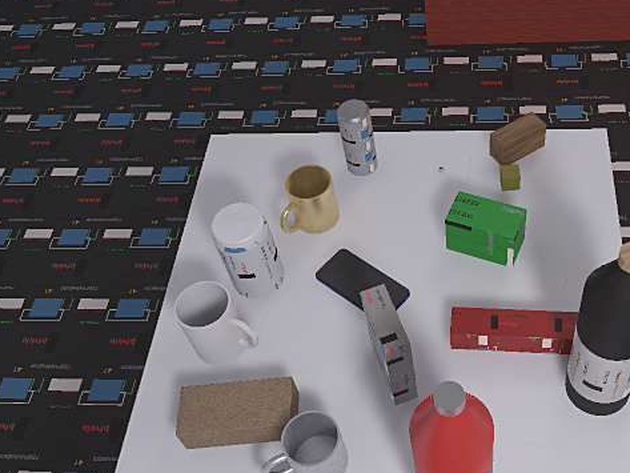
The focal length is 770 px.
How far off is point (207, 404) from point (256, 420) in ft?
0.245

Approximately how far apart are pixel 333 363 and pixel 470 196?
1.073ft

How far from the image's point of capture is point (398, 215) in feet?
4.128

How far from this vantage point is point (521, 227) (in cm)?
112.8

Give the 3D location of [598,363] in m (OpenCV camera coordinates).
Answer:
(0.339, 0.152, 0.886)

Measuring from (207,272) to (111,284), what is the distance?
45.49 inches

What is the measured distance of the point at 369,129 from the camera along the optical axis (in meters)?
1.250

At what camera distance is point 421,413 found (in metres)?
0.763

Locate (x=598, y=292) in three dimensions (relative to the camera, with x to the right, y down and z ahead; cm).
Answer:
(31.3, 6.2, 81.7)

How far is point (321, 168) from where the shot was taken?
48.62 inches

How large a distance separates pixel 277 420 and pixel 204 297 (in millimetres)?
224

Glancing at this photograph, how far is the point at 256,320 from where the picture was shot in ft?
3.870

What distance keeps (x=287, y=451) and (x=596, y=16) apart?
2.123m

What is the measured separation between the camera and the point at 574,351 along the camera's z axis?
928 millimetres

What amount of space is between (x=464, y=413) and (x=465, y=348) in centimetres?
36.4

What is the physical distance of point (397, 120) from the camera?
8.368 feet

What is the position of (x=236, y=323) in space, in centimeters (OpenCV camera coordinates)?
(-10.7, 12.0, 107.4)

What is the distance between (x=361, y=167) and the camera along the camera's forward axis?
130.1 centimetres
